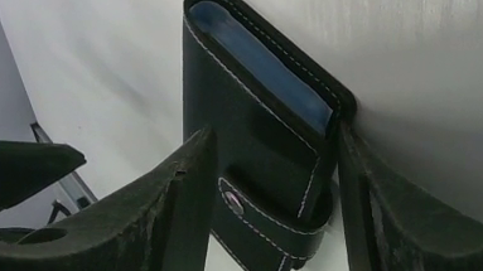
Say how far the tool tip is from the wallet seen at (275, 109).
12 mm
